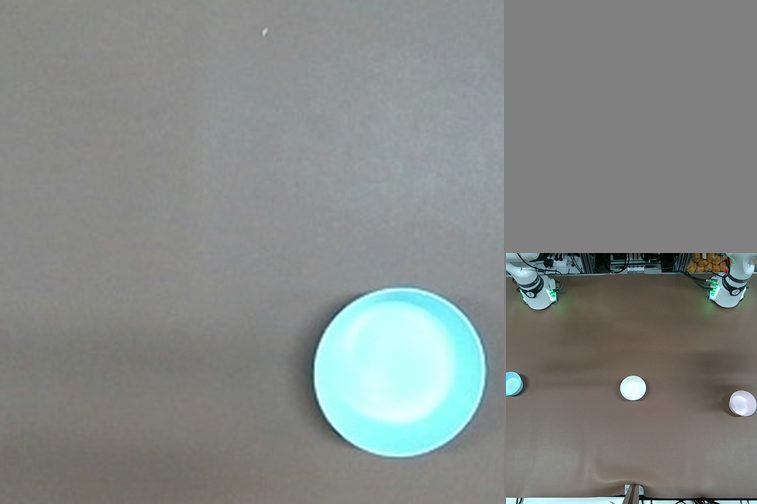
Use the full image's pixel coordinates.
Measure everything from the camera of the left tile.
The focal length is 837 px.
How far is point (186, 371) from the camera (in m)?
0.64
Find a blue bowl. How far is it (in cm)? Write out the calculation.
Location: (399, 373)
Edge pixels: (313, 372), (485, 372)
Span in pixels = 485 - 313 = 172 px
True span ~ 12.4 cm
Distance from the camera = focal length * true span / span in pixels = 837 * 12.4 / 172 = 60.3 cm
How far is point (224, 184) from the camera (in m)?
0.62
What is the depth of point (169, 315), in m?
0.64
